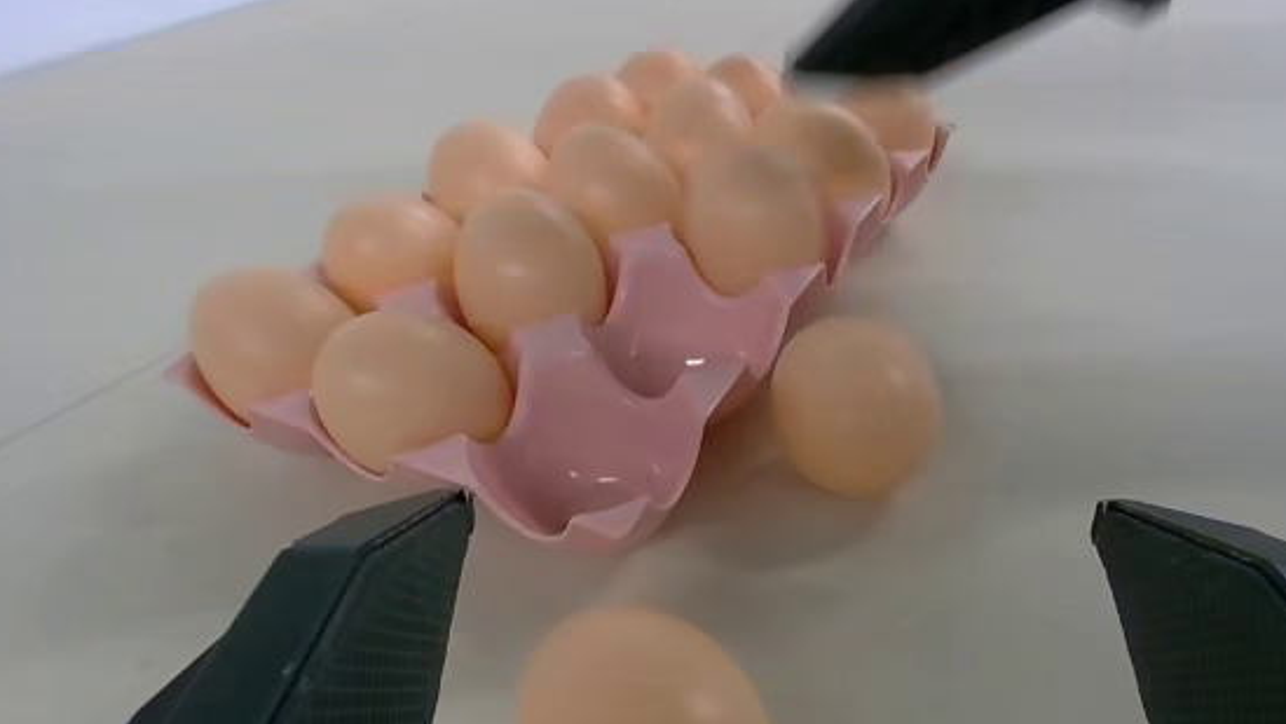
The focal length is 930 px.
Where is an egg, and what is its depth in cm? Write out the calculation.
Position in the image: (261, 322)
Endpoints: (216, 394), (297, 273)
Apparent span = √((297 - 216)² + (394 - 273)²) = 146 px
Physical span ≈ 3.5 cm
Depth = focal length × physical span / apparent span = 930 × 3.5 / 146 = 22.3 cm
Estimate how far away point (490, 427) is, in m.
0.211
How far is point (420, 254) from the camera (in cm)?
23.2
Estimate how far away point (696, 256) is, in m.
0.239
